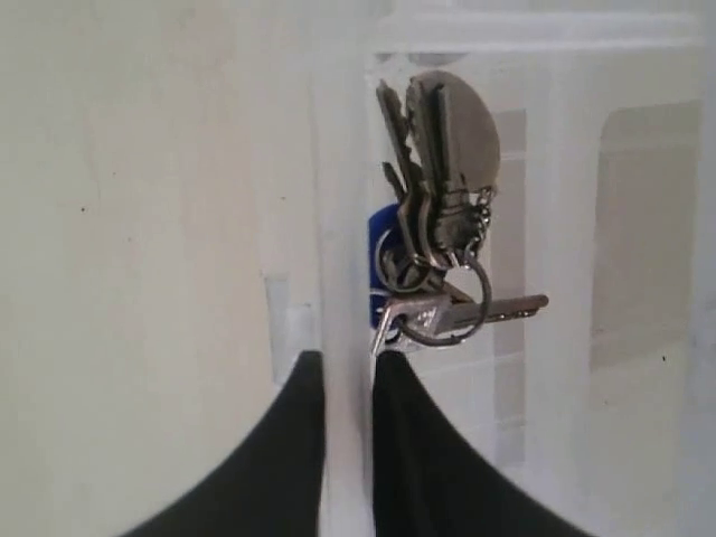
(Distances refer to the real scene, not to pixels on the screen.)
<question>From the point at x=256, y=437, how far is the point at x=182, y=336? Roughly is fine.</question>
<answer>23 centimeters</answer>
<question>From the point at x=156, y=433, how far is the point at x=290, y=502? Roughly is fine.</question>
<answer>27 centimeters</answer>
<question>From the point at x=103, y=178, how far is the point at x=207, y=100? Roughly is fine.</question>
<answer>7 centimeters</answer>
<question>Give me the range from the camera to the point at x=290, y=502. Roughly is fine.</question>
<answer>7 centimeters</answer>
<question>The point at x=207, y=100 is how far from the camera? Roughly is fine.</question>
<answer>29 centimeters</answer>
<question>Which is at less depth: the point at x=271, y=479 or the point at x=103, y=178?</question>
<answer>the point at x=271, y=479</answer>
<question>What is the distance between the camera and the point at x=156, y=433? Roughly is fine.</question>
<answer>31 centimeters</answer>
